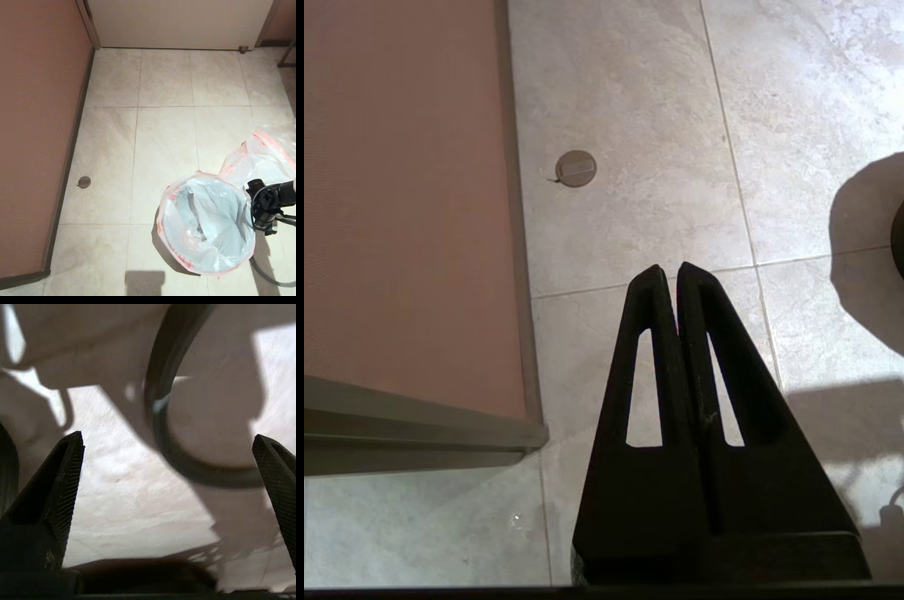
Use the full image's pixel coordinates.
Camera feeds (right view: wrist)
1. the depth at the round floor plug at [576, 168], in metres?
About 0.786 metres.
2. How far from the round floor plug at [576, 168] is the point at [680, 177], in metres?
About 0.149 metres.
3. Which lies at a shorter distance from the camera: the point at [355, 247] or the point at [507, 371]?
The point at [355, 247].
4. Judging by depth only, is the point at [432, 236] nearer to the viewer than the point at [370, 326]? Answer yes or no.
No.
